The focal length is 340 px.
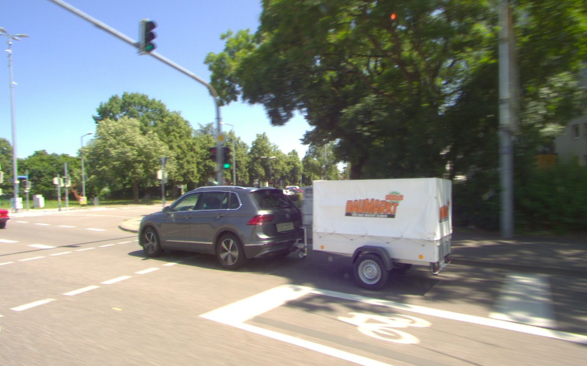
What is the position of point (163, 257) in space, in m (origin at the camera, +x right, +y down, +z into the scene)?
(-3.07, 1.70, 8.12)

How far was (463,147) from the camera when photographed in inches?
419

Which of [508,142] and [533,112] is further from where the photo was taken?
[533,112]

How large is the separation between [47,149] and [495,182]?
9517 cm

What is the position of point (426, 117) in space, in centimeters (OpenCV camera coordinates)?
(453, -214, 1159)

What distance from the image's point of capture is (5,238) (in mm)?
12260

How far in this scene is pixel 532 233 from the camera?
918 centimetres

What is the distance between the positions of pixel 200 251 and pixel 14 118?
31.1 m

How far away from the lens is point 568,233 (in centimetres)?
885

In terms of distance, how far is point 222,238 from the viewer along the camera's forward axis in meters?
6.93

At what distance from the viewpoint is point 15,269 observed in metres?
7.02

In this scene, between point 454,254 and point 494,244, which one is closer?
point 454,254

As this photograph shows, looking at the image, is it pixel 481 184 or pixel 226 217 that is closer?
pixel 226 217

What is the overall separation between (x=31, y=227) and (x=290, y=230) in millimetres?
15837

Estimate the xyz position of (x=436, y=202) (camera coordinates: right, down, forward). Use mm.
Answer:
(2061, 274, 4874)

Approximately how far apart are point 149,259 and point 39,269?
203cm

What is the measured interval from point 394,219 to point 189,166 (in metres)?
57.1

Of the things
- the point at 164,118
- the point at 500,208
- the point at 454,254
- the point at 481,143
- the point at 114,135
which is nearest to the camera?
the point at 454,254

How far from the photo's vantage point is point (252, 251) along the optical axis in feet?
21.0

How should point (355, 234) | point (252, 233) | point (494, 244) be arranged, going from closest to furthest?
point (355, 234) → point (252, 233) → point (494, 244)

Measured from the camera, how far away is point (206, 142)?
2622 inches

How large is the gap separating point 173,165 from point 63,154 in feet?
143

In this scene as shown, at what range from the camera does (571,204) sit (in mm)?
8697
